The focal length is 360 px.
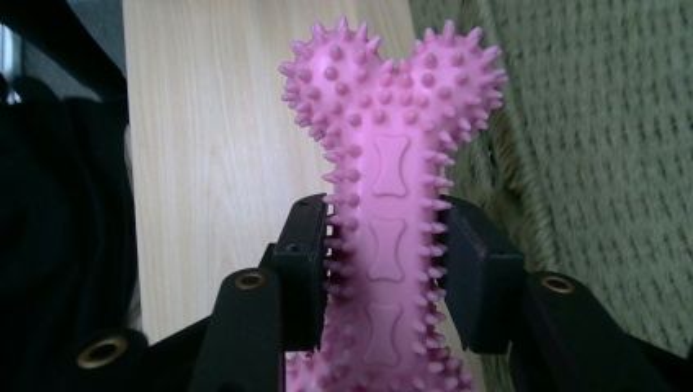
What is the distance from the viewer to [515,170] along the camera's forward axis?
24.2cm

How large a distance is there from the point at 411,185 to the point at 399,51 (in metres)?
0.227

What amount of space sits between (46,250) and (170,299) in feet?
0.455

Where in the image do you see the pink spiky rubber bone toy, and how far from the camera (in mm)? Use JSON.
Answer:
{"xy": [384, 188], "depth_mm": 75}

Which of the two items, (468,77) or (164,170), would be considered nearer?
(468,77)

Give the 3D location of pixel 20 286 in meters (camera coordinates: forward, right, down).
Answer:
(0.290, -0.267, 0.075)

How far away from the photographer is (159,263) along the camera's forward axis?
26.7 centimetres

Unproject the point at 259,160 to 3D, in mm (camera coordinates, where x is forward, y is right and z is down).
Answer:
(272, -66, -27)

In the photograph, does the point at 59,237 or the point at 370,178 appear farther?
the point at 59,237

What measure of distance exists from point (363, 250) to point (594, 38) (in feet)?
0.911

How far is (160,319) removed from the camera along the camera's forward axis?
0.260 metres

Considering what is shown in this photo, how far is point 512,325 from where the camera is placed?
2.75 inches

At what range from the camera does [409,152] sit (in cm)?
7.5

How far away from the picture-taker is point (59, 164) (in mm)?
344

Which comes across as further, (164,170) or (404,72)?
(164,170)

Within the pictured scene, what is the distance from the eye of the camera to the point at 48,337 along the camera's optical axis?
29.3 centimetres

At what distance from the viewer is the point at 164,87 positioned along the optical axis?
29.3 centimetres

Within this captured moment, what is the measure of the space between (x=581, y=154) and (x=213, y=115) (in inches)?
10.70
